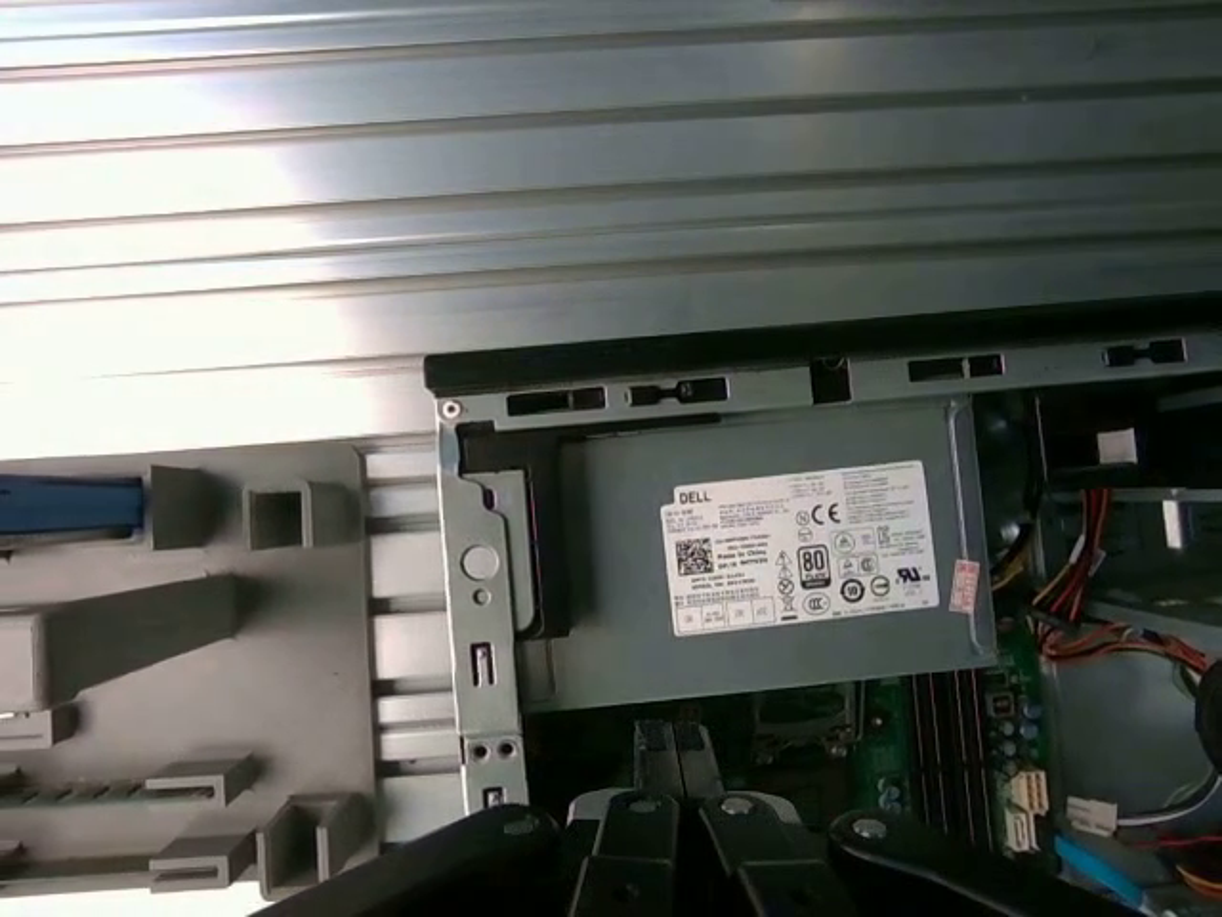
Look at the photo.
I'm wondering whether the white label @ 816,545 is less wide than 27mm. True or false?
False.
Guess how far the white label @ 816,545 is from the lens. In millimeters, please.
About 217mm from the camera.
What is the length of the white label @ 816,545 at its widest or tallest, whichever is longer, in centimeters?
About 7.6cm.
